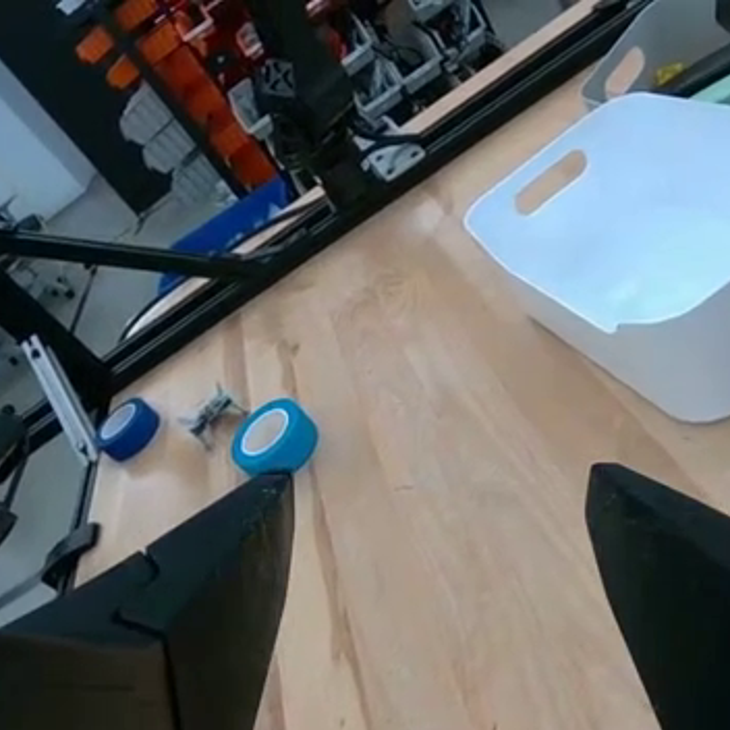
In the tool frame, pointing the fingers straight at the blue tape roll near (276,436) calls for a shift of 80 mm to the left and 151 mm down.
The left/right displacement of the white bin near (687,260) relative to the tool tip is 179 mm to the right.
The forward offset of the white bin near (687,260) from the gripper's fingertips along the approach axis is 310 mm.
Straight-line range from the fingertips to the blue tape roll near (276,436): 377 mm.
